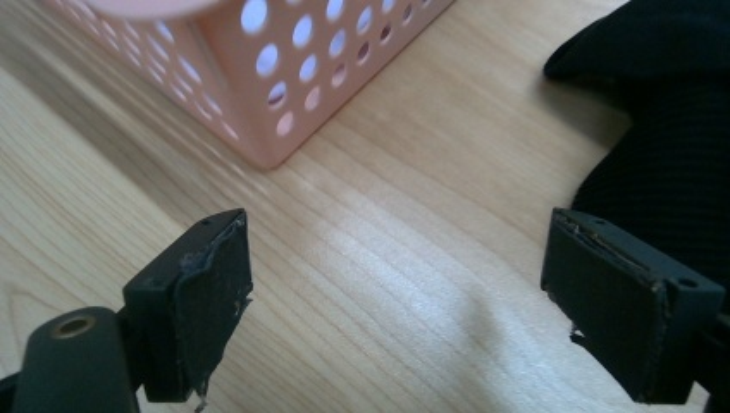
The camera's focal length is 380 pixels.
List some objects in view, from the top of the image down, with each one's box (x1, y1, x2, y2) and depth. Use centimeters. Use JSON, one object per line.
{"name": "pink plastic basket", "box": [45, 0, 453, 169], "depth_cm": 11.2}
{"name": "black knit fabric", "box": [544, 0, 730, 293], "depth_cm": 12.0}

